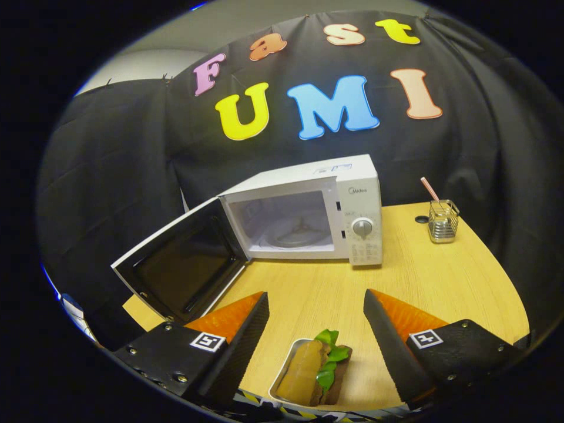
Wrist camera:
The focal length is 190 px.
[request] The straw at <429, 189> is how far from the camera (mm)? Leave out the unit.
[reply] 423
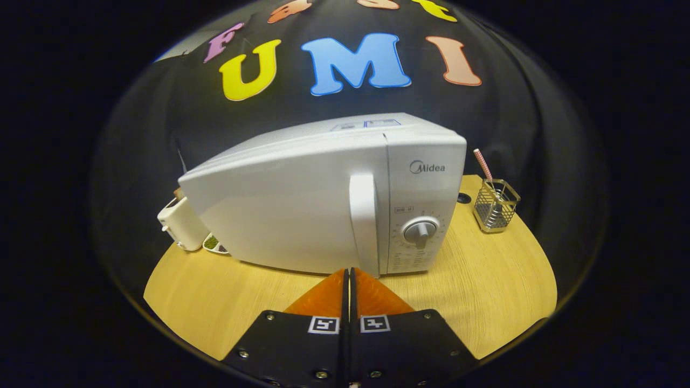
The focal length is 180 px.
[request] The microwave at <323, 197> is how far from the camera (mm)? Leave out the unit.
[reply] 172
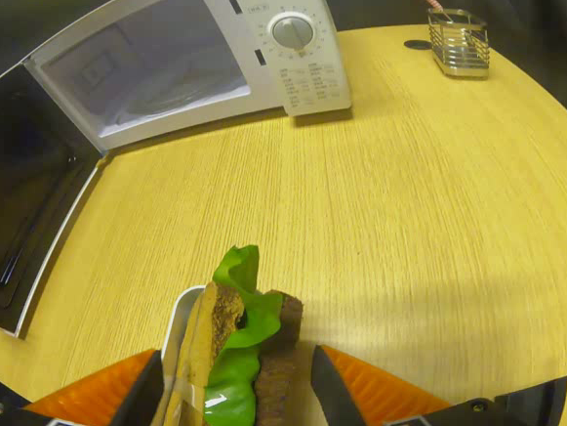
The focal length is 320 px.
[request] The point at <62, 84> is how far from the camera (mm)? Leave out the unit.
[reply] 353
